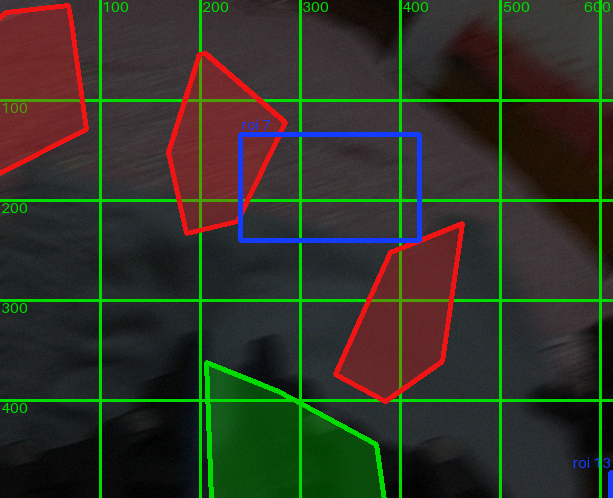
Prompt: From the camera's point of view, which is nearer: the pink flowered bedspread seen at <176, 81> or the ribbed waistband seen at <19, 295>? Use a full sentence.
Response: Looking at the pink flowered bedspread seen at <176, 81> and the ribbed waistband seen at <19, 295>, the camera sits closer to the ribbed waistband.

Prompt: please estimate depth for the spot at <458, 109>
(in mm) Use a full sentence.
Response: The distance between the lens and the spot at <458, 109> is 2373 mm.

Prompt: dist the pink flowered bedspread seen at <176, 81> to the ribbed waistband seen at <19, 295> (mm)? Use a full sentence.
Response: Taking depth into account, the pink flowered bedspread seen at <176, 81> and the ribbed waistband seen at <19, 295> are 282 mm apart.

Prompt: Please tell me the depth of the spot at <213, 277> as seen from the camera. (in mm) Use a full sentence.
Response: The distance from the camera to the spot at <213, 277> is 134 mm.

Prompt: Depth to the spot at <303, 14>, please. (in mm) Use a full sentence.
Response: From the lens, the spot at <303, 14> is about 1526 mm away.

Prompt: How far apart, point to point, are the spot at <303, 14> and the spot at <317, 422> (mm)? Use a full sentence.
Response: Going straight from the spot at <303, 14> to the spot at <317, 422> covers 1813 mm.

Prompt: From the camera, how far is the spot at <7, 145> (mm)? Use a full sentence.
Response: The z-distance from the camera to the spot at <7, 145> is 149 mm.

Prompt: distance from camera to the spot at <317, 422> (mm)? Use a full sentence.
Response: Measured from the camera, the spot at <317, 422> is 78 mm away.

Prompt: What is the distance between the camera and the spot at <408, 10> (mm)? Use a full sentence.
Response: The camera sees the spot at <408, 10> at a depth of 2052 mm.

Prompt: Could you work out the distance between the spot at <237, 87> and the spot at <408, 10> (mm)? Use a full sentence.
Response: The spot at <237, 87> and the spot at <408, 10> are 2276 mm apart.

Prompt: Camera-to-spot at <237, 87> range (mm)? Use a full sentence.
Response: In camera coordinates, the spot at <237, 87> has a depth of 366 mm.

